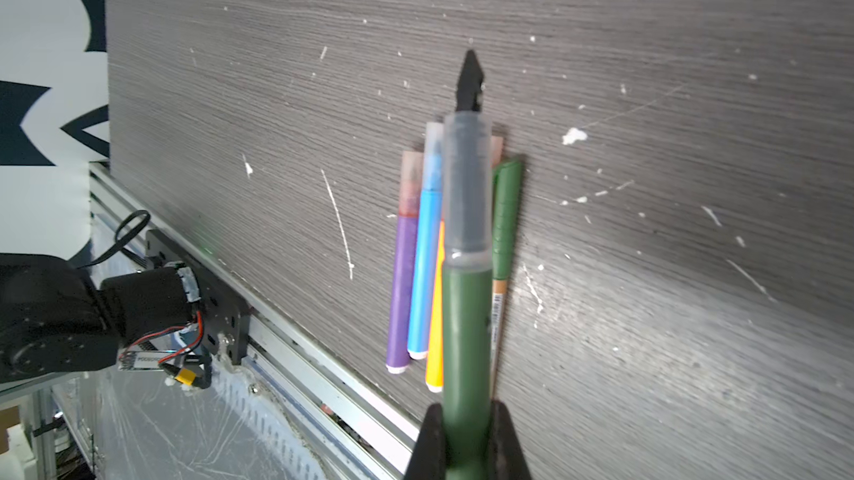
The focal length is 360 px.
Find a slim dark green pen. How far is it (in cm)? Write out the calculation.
Position in the image: (464, 437)
Edges: (442, 291), (491, 291)
Span in the image = 491 − 442 = 49 px
Real span ≈ 1.1 cm
Distance from the camera = focal length × real span / span in the image = 360 × 1.1 / 49 = 8.1 cm
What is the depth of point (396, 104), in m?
0.223
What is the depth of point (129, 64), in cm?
42.5
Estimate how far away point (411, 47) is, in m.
0.212
